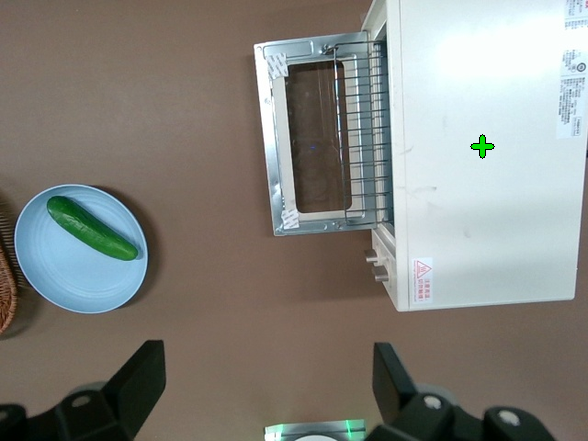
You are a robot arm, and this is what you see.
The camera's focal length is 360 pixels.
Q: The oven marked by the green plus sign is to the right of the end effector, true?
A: yes
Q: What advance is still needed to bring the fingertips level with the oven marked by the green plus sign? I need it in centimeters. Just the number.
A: 22.5
